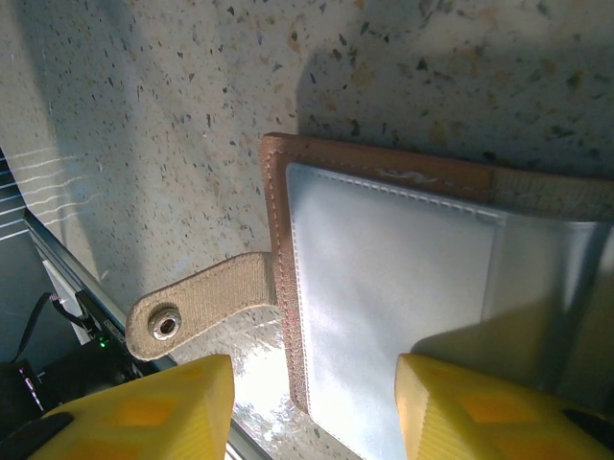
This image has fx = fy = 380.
Of the surface at 170,313 and the surface at 407,415, nearest the camera position is the surface at 407,415.
For the surface at 581,375 versus the surface at 266,323, closer to the camera is the surface at 581,375.
Looking at the surface at 46,270 and the surface at 449,333, the one further back is the surface at 46,270.
